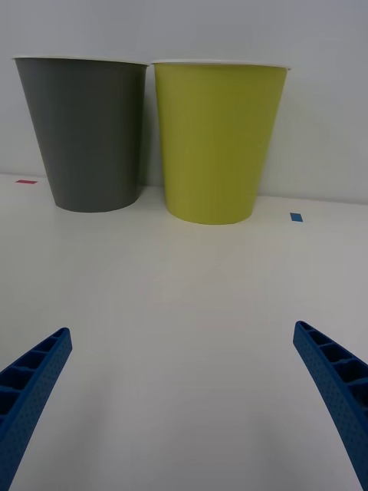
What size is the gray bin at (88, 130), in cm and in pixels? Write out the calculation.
Physical size ≈ 23.1 cm
Opposite edges: (72, 210), (80, 59)
Size in pixels = √((80 - 72)² + (210 - 59)²) = 151 px
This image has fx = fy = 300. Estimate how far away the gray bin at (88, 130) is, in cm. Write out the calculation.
Depth = focal length · physical size / size in pixels = 300 · 23.1 / 151 = 45.9 cm
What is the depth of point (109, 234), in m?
0.451
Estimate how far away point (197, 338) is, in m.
0.273
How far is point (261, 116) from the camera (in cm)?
42.0
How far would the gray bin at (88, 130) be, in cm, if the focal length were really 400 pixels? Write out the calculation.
Depth = focal length · physical size / size in pixels = 400 · 23.1 / 151 = 61.2 cm
